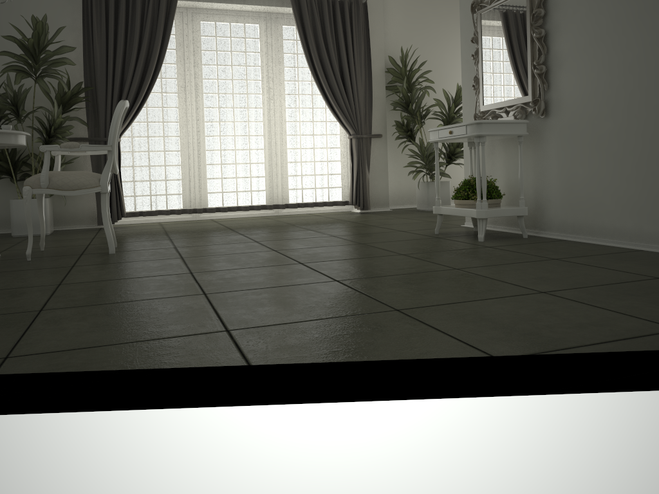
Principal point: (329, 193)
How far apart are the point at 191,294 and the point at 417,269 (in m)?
1.09

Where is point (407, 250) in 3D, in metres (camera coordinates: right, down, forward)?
(0.47, 0.35, 3.47)

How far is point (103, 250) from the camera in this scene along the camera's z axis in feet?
13.2

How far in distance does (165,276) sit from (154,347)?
1233 mm

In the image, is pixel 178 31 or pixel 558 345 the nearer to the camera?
pixel 558 345

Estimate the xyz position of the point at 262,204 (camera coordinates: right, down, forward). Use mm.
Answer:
(-796, 129, 6722)

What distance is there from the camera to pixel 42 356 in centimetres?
158

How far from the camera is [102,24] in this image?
5915 millimetres

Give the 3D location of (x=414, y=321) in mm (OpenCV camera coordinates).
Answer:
(269, 409, 1806)

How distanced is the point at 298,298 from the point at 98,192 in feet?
14.5

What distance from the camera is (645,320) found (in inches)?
68.2

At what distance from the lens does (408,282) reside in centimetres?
245

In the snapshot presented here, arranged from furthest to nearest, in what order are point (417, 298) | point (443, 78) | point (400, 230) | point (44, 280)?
point (443, 78)
point (400, 230)
point (44, 280)
point (417, 298)

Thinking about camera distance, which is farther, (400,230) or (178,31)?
(178,31)

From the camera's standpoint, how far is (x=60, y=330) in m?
1.85

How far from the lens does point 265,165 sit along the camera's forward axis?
6.72 m

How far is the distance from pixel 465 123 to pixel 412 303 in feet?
6.86

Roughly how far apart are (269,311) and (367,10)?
5.60m

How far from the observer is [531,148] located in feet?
13.2

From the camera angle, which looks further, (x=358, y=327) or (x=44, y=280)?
(x=44, y=280)

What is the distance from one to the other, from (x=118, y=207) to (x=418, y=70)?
3.86m

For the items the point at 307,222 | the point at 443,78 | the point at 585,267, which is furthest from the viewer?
the point at 443,78

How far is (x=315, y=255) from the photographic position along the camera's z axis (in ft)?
11.2
